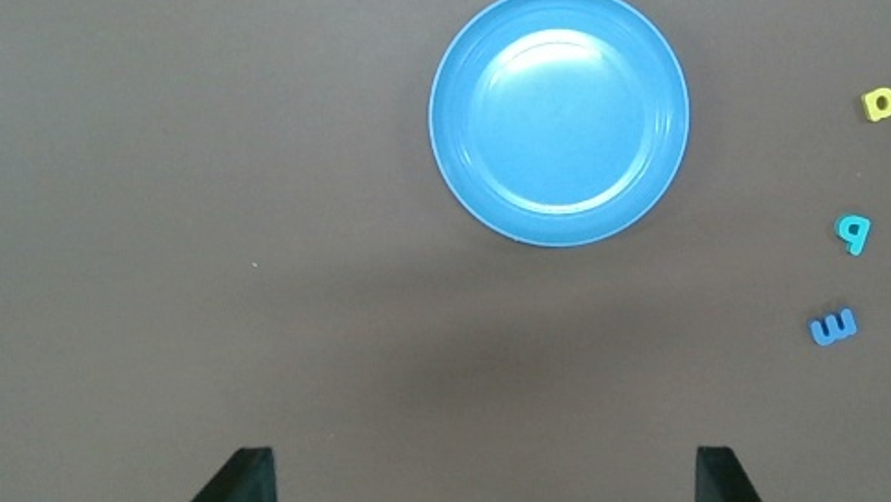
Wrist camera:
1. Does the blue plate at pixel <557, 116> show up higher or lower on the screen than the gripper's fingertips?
higher
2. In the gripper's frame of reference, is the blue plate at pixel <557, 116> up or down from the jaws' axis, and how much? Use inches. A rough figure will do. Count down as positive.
-3
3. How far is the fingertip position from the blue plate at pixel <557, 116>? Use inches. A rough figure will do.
16
